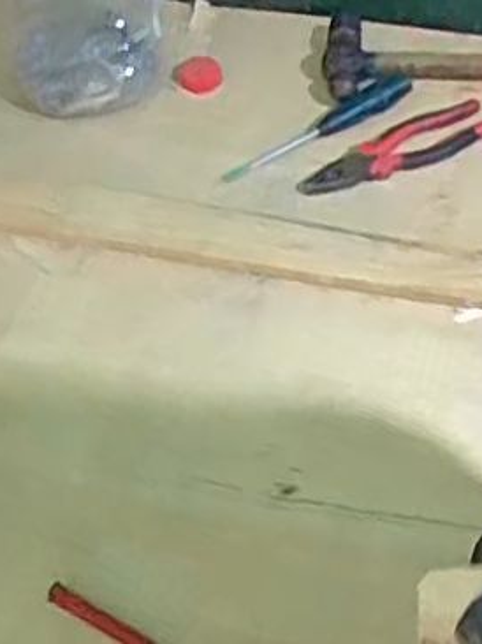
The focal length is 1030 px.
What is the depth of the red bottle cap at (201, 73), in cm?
95.7
